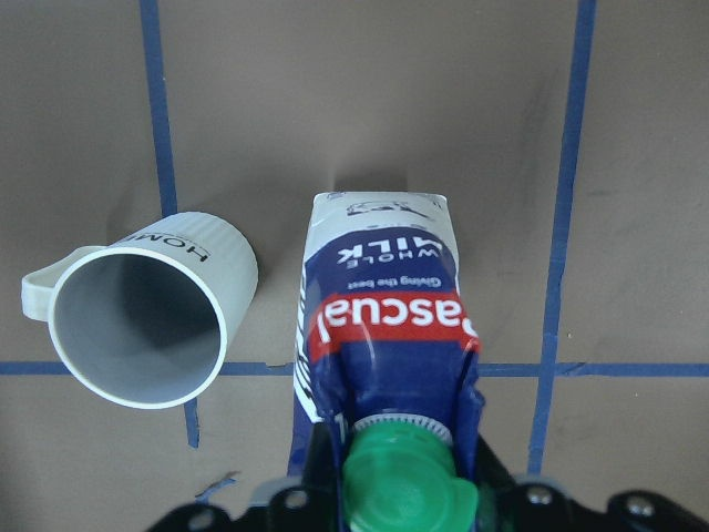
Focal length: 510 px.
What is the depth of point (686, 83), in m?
0.290
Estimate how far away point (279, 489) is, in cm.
12.2
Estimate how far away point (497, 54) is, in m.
0.287
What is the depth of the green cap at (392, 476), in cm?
12.9
